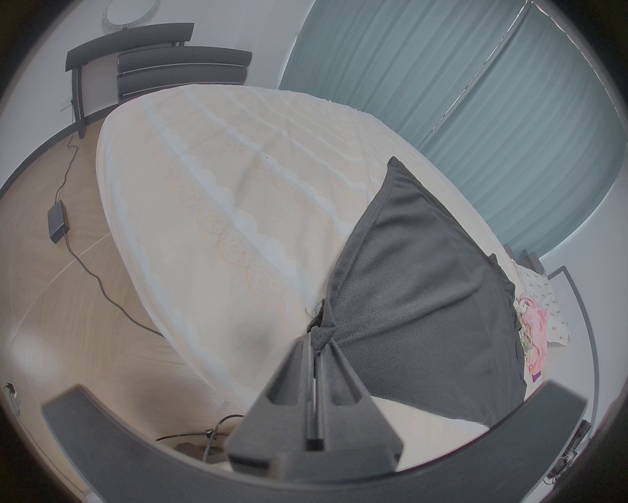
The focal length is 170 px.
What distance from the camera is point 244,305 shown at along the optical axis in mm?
91

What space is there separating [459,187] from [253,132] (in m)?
1.71

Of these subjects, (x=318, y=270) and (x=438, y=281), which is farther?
(x=438, y=281)

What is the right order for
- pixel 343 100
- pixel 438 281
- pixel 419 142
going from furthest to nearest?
pixel 343 100, pixel 419 142, pixel 438 281

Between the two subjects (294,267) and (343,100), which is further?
(343,100)

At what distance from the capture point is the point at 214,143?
152 mm

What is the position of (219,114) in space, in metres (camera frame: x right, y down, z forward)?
(-0.141, -0.206, 0.192)

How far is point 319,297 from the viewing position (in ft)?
0.36

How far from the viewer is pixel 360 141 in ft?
1.23

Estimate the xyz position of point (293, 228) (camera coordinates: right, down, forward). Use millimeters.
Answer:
(-16, -18, 132)

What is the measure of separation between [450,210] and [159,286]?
0.63m

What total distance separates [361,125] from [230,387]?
0.76m

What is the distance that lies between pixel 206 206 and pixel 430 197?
0.38 m

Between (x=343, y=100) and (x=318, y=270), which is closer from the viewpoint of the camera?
(x=318, y=270)

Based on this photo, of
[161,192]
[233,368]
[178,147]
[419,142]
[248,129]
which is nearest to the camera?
[233,368]

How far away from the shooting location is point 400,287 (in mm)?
143

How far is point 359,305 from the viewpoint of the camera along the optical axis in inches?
4.66

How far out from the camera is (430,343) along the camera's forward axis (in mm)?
125

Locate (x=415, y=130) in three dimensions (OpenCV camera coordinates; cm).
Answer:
(87.4, -102.9, 111.6)

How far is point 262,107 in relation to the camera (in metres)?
0.27

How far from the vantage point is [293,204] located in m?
0.15

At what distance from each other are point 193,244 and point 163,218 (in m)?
0.04

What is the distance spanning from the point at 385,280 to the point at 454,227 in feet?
0.92
